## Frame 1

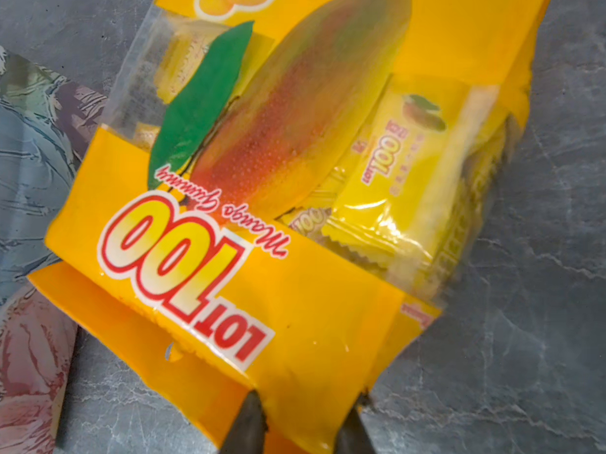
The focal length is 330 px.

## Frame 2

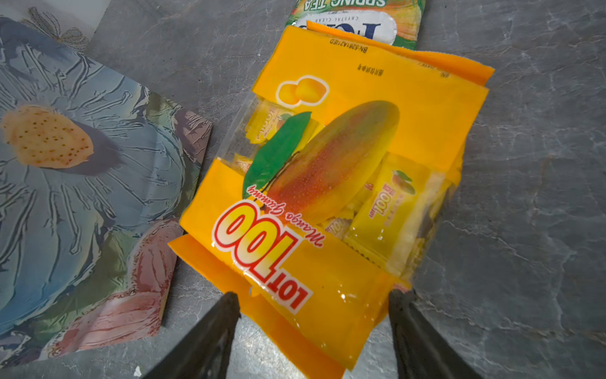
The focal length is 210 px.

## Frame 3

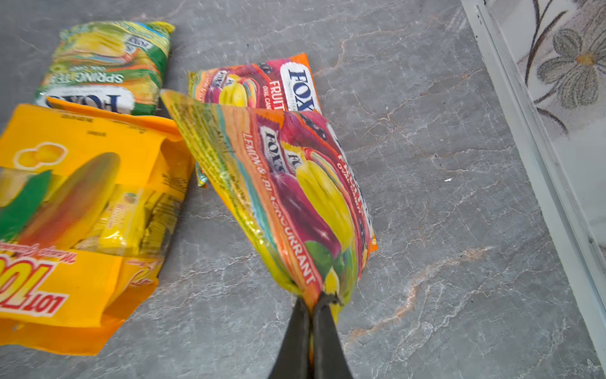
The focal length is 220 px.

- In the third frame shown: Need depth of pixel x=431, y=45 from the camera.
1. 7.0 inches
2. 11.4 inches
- 2.
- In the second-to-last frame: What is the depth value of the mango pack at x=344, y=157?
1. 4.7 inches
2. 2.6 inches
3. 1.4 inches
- 1.
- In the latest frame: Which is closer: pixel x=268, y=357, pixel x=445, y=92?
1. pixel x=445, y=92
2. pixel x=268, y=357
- 2.
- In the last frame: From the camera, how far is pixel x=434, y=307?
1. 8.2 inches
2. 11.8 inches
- 1.
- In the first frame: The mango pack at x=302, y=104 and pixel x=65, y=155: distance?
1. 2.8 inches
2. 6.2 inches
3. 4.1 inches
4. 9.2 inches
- 2.
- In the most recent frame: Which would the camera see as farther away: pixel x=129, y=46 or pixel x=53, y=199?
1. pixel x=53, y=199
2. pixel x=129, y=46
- 2.
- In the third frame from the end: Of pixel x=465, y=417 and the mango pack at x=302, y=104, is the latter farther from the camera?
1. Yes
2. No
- 2.
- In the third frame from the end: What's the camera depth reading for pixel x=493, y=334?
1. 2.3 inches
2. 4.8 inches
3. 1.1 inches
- 2.
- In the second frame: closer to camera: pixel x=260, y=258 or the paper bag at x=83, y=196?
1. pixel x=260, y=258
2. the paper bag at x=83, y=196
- 1.
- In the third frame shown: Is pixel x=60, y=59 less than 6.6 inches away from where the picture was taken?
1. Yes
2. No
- 2.
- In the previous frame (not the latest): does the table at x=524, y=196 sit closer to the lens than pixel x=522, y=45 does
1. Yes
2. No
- 1.
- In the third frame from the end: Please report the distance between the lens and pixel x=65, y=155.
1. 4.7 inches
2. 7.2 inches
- 2.
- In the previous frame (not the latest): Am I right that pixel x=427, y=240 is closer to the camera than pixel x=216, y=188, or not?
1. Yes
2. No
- 1.
